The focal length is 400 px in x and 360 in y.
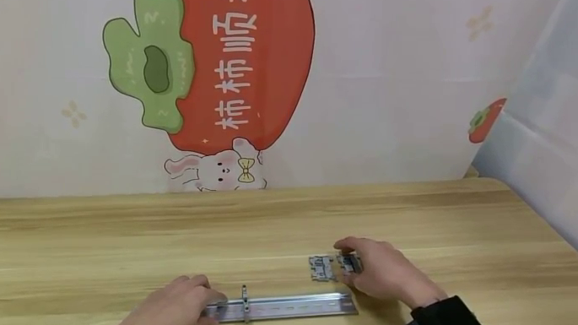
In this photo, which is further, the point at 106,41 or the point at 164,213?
the point at 164,213

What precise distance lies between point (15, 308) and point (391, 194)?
2.138 feet

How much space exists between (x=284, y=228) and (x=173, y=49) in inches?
14.09

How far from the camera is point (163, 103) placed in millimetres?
595

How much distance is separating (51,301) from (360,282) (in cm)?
42.0

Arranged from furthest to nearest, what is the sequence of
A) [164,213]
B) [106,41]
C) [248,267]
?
[164,213], [248,267], [106,41]

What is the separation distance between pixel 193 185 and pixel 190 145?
102mm

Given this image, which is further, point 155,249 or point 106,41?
point 155,249

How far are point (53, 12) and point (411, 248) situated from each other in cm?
63.8

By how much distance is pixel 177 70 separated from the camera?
56.2 cm

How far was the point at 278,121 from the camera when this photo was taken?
2.155ft

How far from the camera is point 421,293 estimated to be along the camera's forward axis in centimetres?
45.7

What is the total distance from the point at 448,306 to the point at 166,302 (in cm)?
30.2

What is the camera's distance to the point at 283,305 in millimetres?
533

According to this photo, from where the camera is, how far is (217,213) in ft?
2.250

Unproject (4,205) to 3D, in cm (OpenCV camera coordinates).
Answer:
(-51.2, 8.5, 64.1)

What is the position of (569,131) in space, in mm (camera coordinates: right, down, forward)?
(433, -52, 713)

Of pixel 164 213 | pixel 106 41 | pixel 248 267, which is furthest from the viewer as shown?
pixel 164 213

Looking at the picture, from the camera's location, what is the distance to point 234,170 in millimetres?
733

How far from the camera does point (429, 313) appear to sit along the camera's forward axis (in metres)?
0.440

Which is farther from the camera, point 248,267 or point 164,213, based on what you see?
point 164,213

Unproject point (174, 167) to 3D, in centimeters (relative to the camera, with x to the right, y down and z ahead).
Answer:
(-20.5, 0.9, 68.6)

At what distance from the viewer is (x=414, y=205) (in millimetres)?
759
